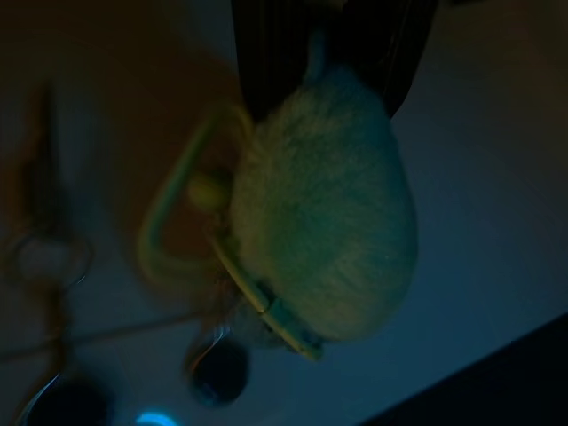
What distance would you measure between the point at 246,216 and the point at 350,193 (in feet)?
0.073

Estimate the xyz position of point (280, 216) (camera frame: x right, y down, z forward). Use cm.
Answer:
(-0.1, 0.0, 6.9)

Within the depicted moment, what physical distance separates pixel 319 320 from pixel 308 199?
0.084ft

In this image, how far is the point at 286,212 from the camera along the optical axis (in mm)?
69

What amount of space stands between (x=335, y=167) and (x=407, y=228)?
2.1cm

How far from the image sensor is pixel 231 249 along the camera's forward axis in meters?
0.077

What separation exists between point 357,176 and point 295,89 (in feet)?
0.071

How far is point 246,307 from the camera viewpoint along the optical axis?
0.264 feet

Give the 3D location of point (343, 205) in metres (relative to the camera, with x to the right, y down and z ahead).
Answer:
(0.011, -0.003, 0.067)

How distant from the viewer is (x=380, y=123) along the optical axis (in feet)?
0.227

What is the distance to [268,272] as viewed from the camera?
0.073m

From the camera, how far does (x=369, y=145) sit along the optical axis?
68 mm

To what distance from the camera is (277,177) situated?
2.74 inches

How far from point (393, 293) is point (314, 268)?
18 millimetres

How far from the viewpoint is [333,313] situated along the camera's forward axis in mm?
71

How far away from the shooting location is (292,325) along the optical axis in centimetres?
7.6

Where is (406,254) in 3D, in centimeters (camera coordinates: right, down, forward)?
(2.5, 0.7, 7.3)
